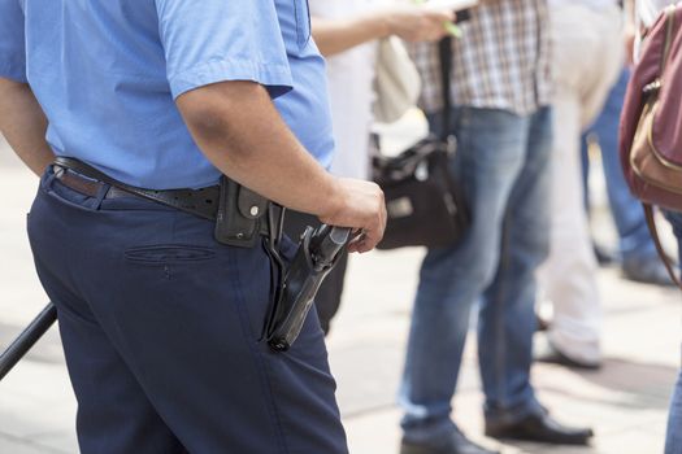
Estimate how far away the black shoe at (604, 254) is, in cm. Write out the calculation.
Edge pixels: (592, 243), (615, 261)
True size parallel to the image plane ≈ 17.3 cm
Apparent size = √((615 − 592)² + (261 − 243)²) = 29 px
Focal length ≈ 2310 px
Depth = focal length × true size ÷ apparent size = 2310 × 17.3 ÷ 29 = 1378.0 cm
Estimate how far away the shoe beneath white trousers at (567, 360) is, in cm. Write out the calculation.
Edge pixels: (538, 354), (601, 366)
True size parallel to the image plane ≈ 26.2 cm
Apparent size = √((601 − 538)² + (366 − 354)²) = 64 px
Depth = focal length × true size ÷ apparent size = 2310 × 26.2 ÷ 64 = 945.7 cm
